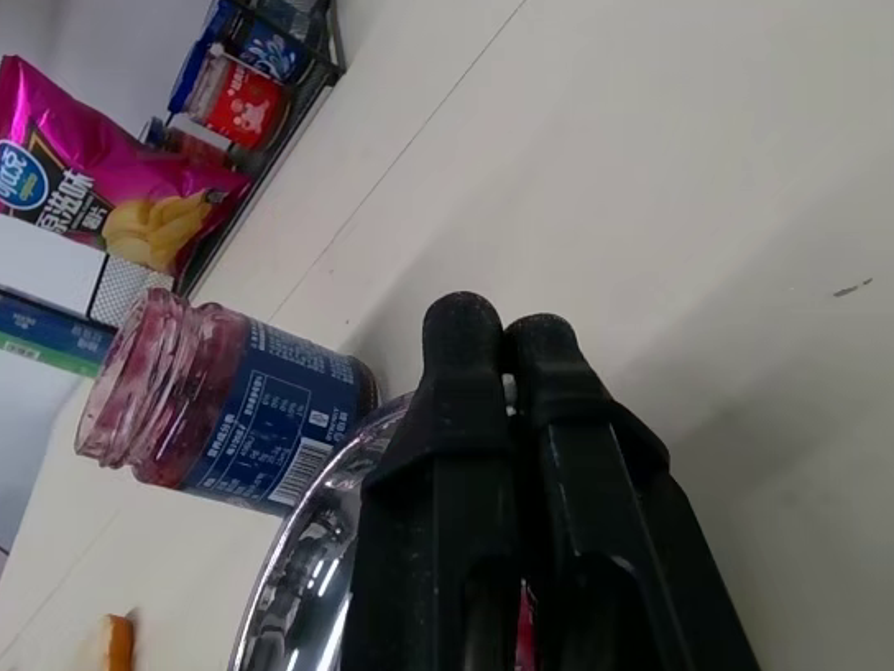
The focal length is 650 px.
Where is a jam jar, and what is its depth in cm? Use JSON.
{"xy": [225, 408], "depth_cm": 19.2}
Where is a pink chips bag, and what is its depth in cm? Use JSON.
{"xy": [56, 166], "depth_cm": 46.2}
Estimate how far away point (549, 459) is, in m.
0.065
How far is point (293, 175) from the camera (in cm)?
43.6
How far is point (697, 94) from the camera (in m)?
0.164
